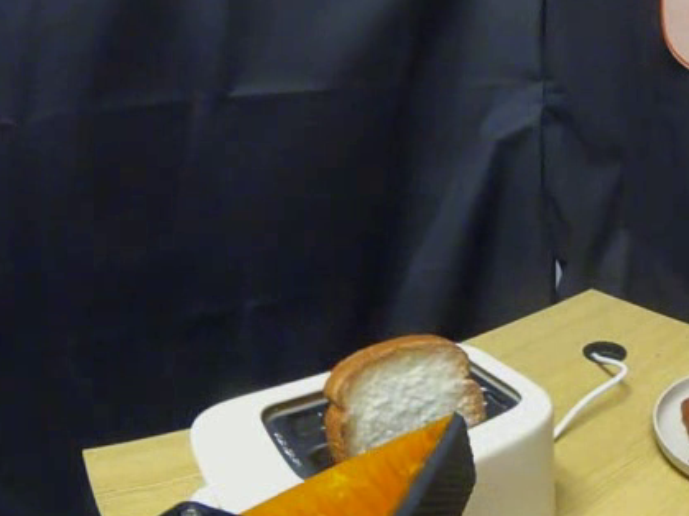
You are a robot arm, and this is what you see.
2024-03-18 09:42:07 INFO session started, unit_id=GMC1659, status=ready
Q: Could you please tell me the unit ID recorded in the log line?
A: GMC1659
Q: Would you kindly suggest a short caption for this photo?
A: Gripper at work on a wooden table
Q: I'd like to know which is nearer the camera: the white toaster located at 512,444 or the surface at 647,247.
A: The white toaster located at 512,444
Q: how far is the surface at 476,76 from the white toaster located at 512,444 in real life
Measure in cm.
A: Approx. 91.0 centimetres
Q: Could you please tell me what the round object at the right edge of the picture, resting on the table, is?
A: A plate
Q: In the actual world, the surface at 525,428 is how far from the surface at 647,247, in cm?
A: Approx. 79.4 centimetres
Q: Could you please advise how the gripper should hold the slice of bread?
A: Gently, without squashing it
